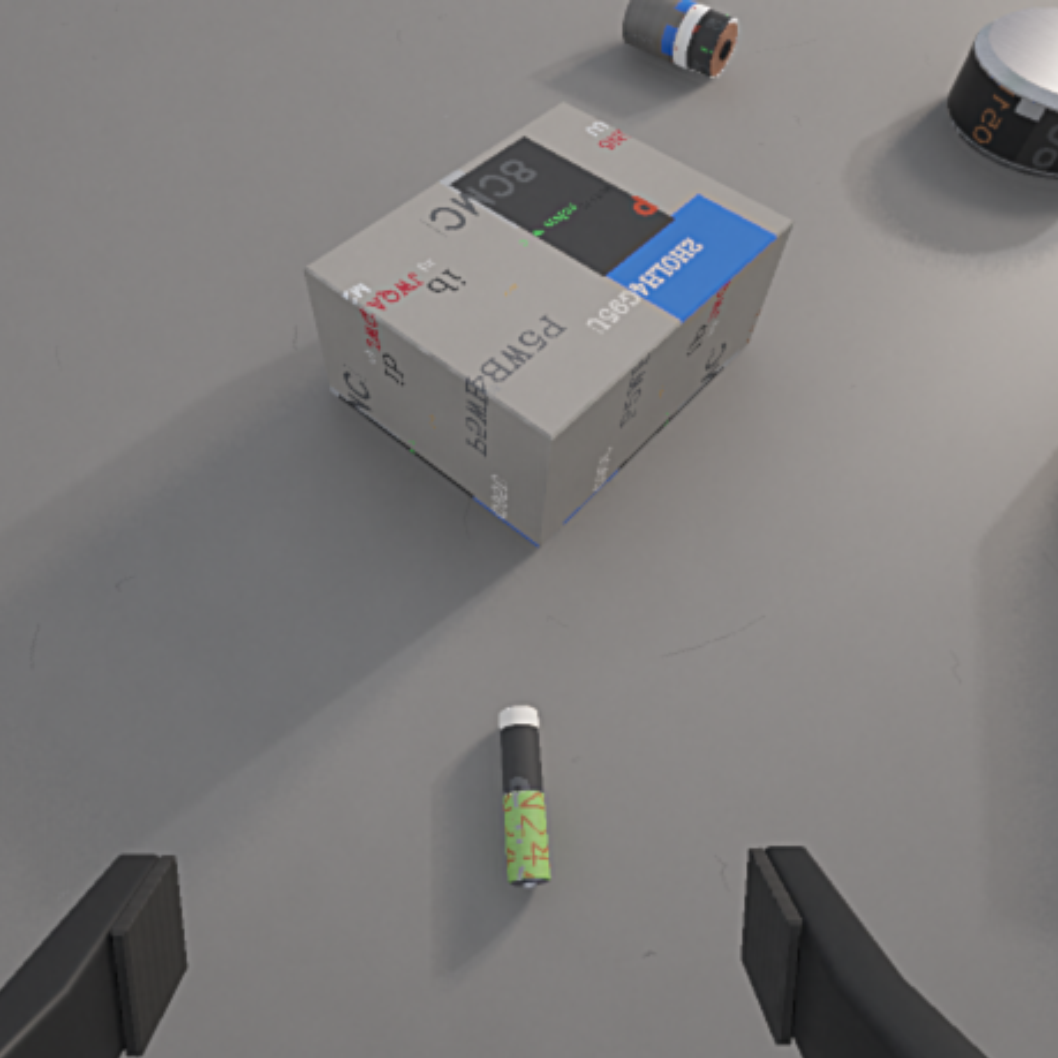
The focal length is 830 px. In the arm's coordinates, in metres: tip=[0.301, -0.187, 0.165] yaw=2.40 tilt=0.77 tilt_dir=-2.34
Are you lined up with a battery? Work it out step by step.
Battery: at (524, 798)
Going straight down, the gripper lands at: (471, 963)
Offset right in the image ~ 0.014 m
Offset up in the image ~ 0.037 m
Image right, in the arm's axes = (cos(yaw), sin(yaw)) = (cos(2.40), sin(2.40)) = (-0.737, 0.675)
Image up, in the arm's axes = (-sin(yaw), cos(yaw)) = (-0.675, -0.737)
Move = offset right * image right + offset up * image up = 0.014 * (-0.737, 0.675) + 0.037 * (-0.675, -0.737) = (-0.035, -0.018) m
Target = tip + move = (0.301, -0.187) + (-0.035, -0.018) = (0.266, -0.205) m
Distance to move = sqrt((-0.035)**2 + (-0.018)**2) = 0.039 m
Lined up (within 0.02 m)? 0.039 >= 0.02, so no
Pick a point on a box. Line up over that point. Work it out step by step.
Box: at (545, 312)
Going straight down, the gripper lands at: (471, 963)
Offset right in the image ~ 0.021 m
Offset up in the image ~ 0.164 m
Image right, in the arm's axes = (cos(yaw), sin(yaw)) = (cos(2.40), sin(2.40)) = (-0.737, 0.675)
Image up, in the arm's axes = (-sin(yaw), cos(yaw)) = (-0.675, -0.737)
Move = offset right * image right + offset up * image up = 0.021 * (-0.737, 0.675) + 0.164 * (-0.675, -0.737) = (-0.126, -0.107) m
Target = tip + move = (0.301, -0.187) + (-0.126, -0.107) = (0.175, -0.294) m
Distance to move = sqrt((-0.126)**2 + (-0.107)**2) = 0.165 m
Lined up to begin with (within 0.02 m)? 0.165 >= 0.02, so no
